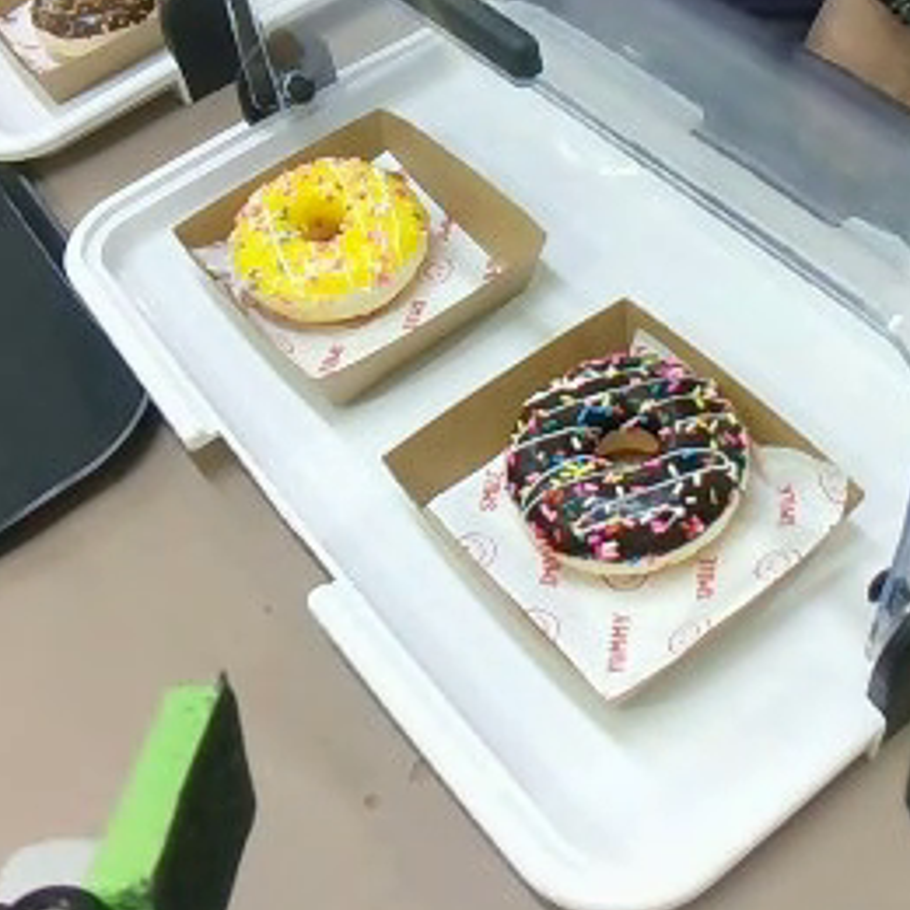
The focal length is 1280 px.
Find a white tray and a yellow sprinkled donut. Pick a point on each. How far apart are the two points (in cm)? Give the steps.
White tray: at (617, 810), depth ≈ 39.8 cm
Yellow sprinkled donut: at (330, 236), depth ≈ 58.3 cm
Offset in the image plane ≈ 23.2 cm
Depth offset = 58.3 - 39.8 = 18.5 cm
Distance = √(offset in the image plane² + depth offset²) = √(23.2² + 18.5²) = 29.7 cm
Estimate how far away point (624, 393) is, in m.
0.481
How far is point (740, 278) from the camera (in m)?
0.549
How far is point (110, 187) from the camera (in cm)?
67.5
